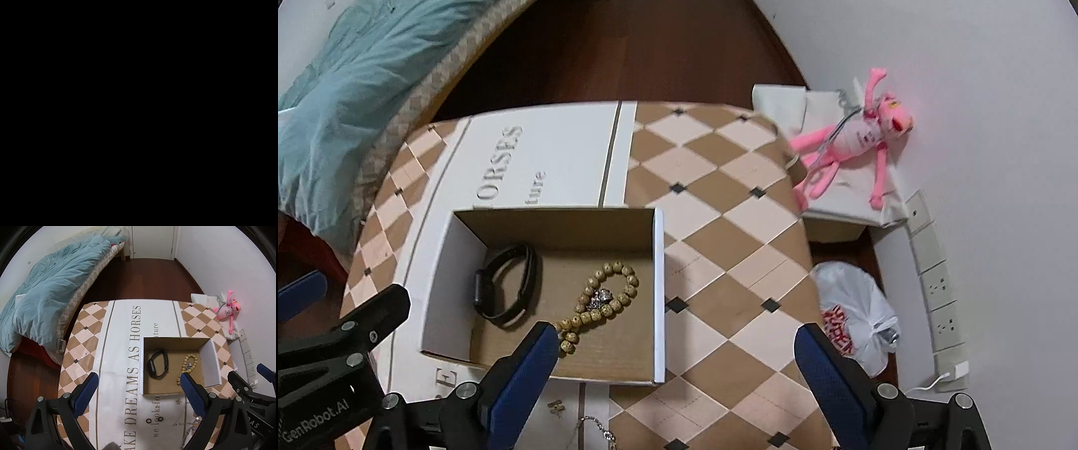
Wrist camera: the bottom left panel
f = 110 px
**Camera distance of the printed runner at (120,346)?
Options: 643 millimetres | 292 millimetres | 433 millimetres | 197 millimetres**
292 millimetres

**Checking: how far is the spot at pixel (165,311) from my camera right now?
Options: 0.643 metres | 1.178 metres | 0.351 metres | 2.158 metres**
0.351 metres

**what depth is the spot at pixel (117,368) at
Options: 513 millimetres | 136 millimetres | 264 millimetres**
264 millimetres

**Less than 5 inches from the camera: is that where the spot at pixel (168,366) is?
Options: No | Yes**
No

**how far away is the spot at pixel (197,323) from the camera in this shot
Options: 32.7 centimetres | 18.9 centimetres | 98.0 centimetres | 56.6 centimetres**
32.7 centimetres

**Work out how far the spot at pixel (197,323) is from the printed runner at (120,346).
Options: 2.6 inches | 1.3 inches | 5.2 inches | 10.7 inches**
10.7 inches

